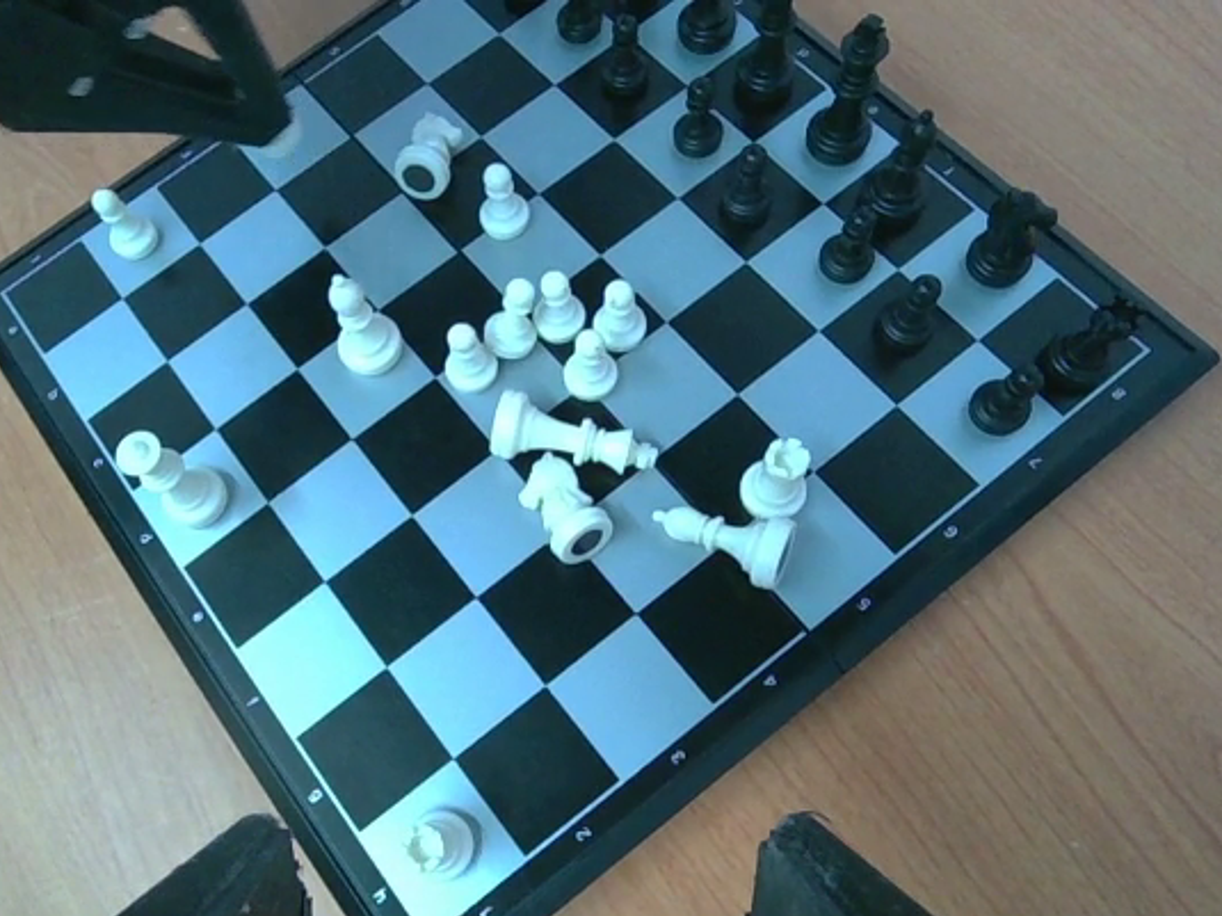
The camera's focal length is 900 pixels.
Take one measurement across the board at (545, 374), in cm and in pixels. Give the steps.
Physical size ≈ 28.2 cm
Edge pixels: (186, 660), (896, 96)
Apparent size = sqrt((896 - 186)^2 + (660 - 96)^2) = 907 px
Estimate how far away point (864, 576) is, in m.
0.24
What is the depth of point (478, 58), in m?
0.31
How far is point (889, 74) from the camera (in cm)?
30.5
